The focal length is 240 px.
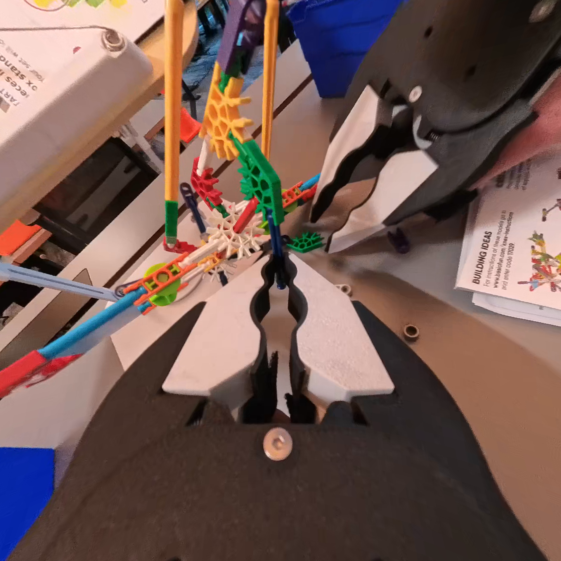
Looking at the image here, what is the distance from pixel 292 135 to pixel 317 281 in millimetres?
320

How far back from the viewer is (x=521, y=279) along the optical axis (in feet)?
0.460

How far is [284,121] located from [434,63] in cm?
31.4

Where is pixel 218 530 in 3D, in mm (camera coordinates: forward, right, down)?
(39, -10, 41)

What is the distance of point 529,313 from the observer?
14.1 cm

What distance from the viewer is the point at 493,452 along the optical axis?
0.401 feet

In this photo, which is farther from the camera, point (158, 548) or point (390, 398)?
point (390, 398)

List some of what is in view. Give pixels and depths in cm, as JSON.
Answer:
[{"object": "table", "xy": [425, 288], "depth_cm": 17.4}, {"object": "toy model", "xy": [233, 233], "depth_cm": 14.6}]

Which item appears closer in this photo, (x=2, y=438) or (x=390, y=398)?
(x=390, y=398)

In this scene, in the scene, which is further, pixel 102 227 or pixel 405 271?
pixel 102 227

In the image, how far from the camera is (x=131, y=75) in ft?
0.478

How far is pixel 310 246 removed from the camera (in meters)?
0.223

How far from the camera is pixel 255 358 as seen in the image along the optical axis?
7.2 cm

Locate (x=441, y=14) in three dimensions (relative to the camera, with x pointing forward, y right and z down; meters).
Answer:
(0.104, 0.071, -0.117)

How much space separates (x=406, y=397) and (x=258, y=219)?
130 mm

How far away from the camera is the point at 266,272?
115mm

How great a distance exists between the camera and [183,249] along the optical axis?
18.2 cm

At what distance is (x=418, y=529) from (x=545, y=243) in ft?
0.609
